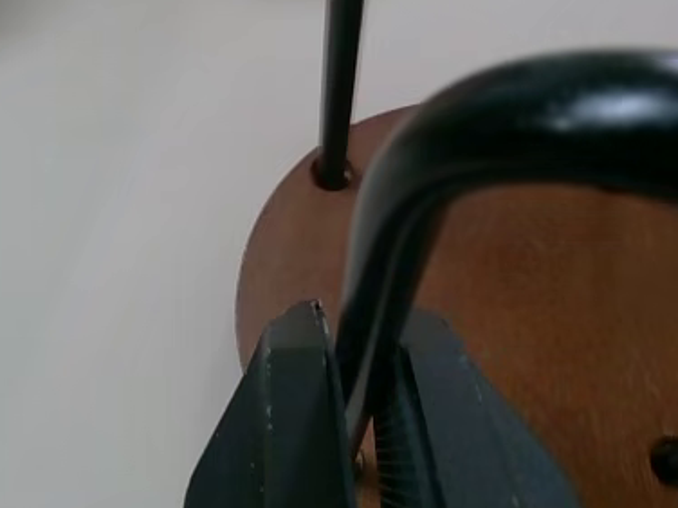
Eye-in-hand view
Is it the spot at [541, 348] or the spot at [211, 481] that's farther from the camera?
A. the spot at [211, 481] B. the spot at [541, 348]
B
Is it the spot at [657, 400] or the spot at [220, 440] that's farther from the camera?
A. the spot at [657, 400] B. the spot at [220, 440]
A
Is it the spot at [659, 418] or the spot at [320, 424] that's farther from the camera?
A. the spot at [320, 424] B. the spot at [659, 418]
B
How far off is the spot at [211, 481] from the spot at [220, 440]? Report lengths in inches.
0.2 inches.
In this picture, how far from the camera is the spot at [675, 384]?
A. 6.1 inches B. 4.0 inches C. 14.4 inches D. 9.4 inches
A
